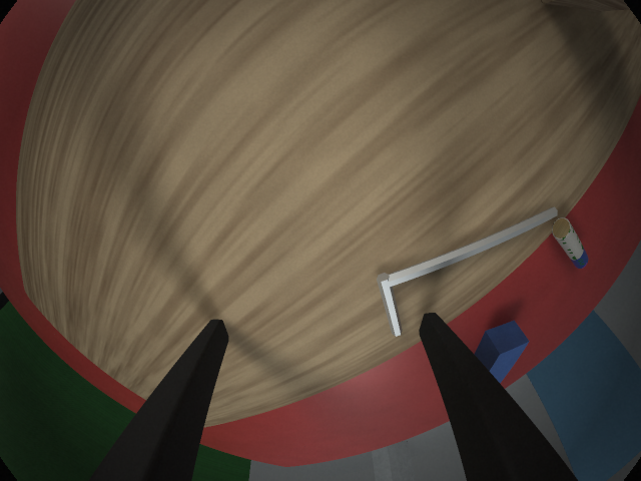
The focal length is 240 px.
[INFO] greater camera distance (the block at <501, 349>, the battery at <570, 242>): The block
[INFO] greater camera distance (the spot at <493, 186>, the spot at <579, 311>): The spot at <579, 311>
[INFO] greater camera distance (the spot at <301, 440>, the spot at <222, 259>): The spot at <301, 440>
[INFO] greater camera distance (the spot at <274, 435>, the hex key at <447, 260>): The spot at <274, 435>
[INFO] spatial distance the hex key at <447, 260> to the spot at <511, 201>: 35 millimeters
[INFO] direct distance the block at <501, 349>–the spot at <493, 186>: 82 millimeters
